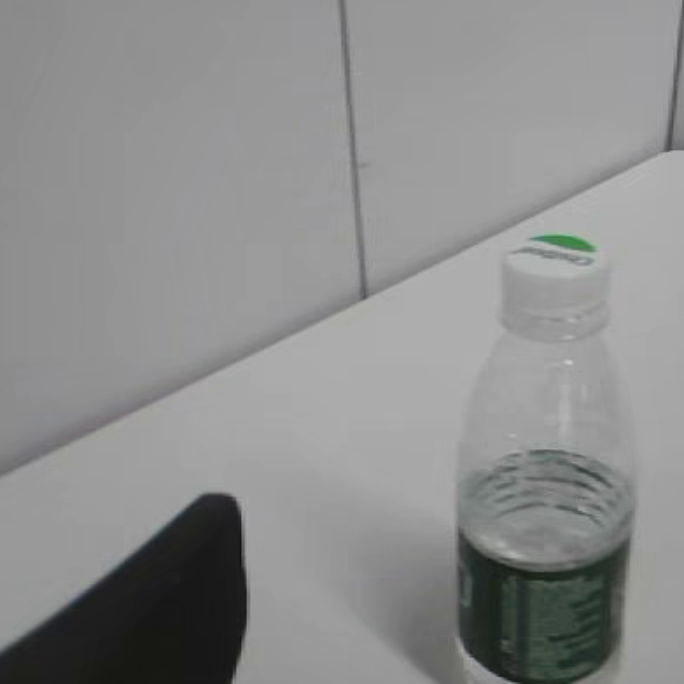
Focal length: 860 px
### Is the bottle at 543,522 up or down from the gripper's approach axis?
down

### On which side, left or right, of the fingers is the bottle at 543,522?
right

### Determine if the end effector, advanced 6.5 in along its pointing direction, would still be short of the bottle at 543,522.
no

